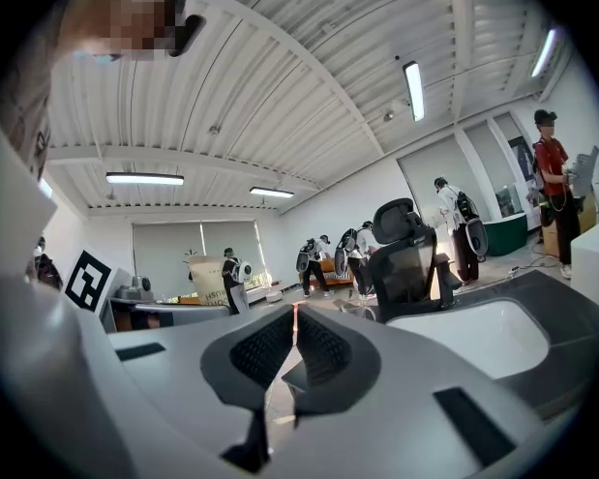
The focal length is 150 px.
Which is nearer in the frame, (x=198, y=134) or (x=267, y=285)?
(x=198, y=134)

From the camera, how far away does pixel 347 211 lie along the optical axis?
12.246 ft

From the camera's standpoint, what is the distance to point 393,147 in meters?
2.596

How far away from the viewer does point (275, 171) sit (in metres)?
2.893

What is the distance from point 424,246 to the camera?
2.089 feet

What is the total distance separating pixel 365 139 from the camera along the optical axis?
2.425 m

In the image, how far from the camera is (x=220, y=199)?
3.413 metres

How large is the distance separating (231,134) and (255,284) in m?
3.905

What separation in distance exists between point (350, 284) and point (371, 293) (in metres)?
0.981

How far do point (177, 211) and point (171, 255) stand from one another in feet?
3.616

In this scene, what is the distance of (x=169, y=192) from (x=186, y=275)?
1.987 m

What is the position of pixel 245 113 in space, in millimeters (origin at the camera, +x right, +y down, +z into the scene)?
(-681, -1570, 1417)

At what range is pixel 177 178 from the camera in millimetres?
1688

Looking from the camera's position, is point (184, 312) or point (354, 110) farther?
point (354, 110)

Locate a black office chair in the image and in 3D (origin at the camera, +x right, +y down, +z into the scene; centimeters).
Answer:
(405, 260), at (50.6, 10.5, 60.5)

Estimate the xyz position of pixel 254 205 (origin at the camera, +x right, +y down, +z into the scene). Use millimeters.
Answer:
(-1405, -1064, 4427)

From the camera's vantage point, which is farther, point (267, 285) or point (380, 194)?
point (267, 285)

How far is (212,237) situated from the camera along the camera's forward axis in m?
3.660
